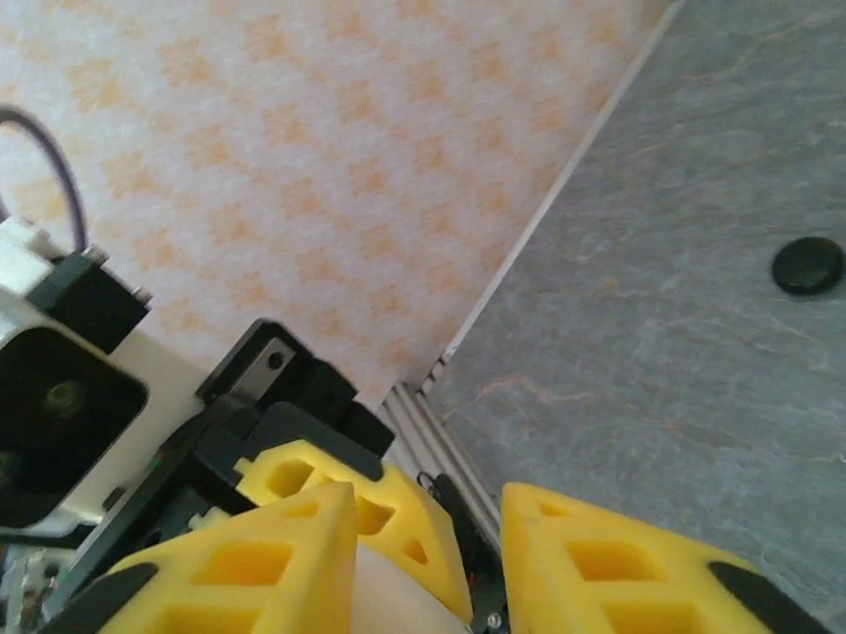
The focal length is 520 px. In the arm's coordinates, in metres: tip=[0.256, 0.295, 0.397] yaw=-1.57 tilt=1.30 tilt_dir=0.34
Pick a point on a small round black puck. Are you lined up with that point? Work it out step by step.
Small round black puck: pixel (809, 263)
Where the gripper would land if lowered vertically: right of the image
Error right in the image: about 0.047 m (as if seen from straight overhead; perspective puts the point's pixel left of the landing spot)
Error up in the image: about 0.253 m
Image right, in the arm's axes = (cos(yaw), sin(yaw)) = (cos(-1.57), sin(-1.57)) = (0.001, -1.000)
Image up, in the arm's axes = (-sin(yaw), cos(yaw)) = (1.000, 0.001)
Move = error right * image right + error up * image up = 0.047 * (0.001, -1.000) + 0.253 * (1.000, 0.001) = (0.253, -0.047) m
Target = tip + move = (0.256, 0.295) + (0.253, -0.047) = (0.509, 0.248) m
Length of the move = sqrt(0.253^2 + (-0.047)^2) = 0.257 m
Lined up (within 0.02 m)? 0.257 >= 0.02, so no
